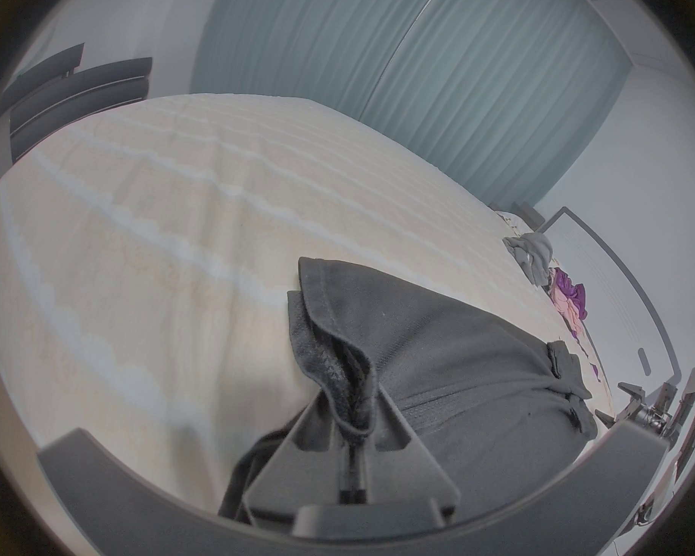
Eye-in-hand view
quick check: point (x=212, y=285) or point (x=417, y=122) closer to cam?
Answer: point (x=212, y=285)
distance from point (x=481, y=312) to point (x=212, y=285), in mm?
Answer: 228
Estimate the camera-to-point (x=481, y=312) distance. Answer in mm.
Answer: 176
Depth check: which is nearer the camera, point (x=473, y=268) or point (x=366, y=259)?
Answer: point (x=366, y=259)
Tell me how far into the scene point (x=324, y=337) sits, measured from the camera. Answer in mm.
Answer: 97
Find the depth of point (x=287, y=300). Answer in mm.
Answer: 113
